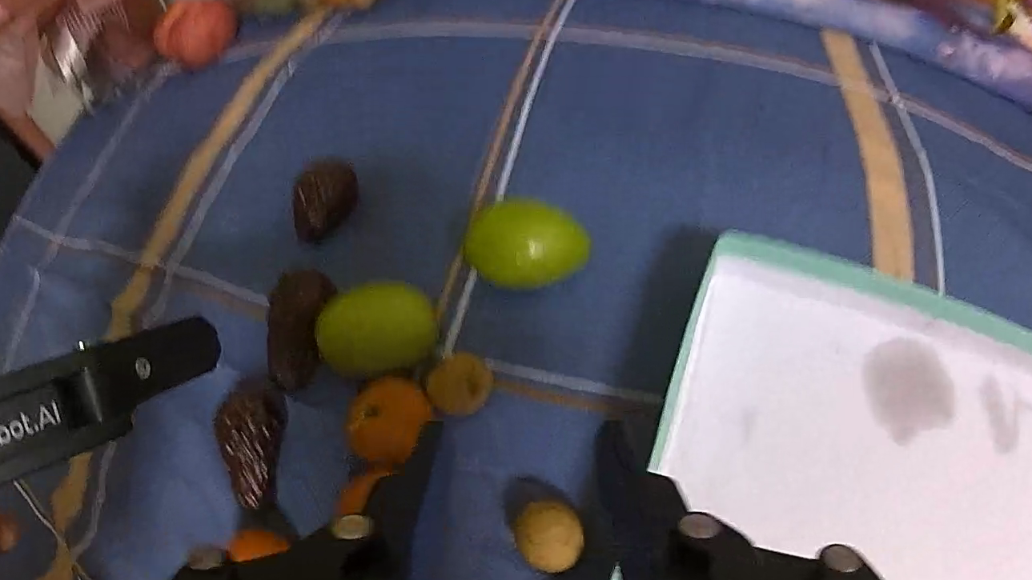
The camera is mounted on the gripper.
the green fruit at column 377, row 327 aperture needed	5.1 cm
measured distance the orange at column 390, row 418 to the green fruit at column 377, row 327	3.6 cm
greater camera distance (the small tan round fruit at column 548, row 534, the green fruit at column 377, row 327)	the green fruit
